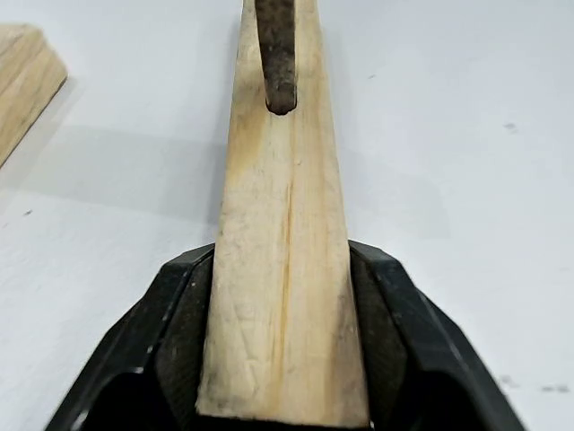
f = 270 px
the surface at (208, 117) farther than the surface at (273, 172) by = 4.8 cm
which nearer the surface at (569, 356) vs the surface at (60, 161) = the surface at (569, 356)
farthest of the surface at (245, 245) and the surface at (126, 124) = the surface at (126, 124)
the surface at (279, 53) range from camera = 8.1 cm
